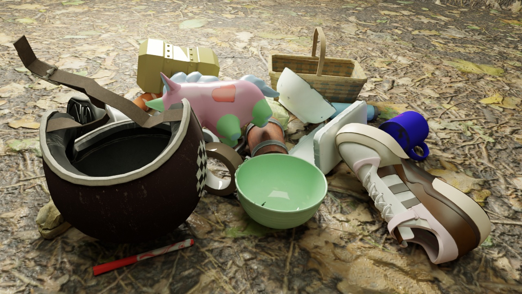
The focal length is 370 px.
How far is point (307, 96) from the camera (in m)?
0.824
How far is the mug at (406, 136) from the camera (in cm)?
82.1
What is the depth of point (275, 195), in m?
0.583
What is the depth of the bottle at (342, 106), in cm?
94.2
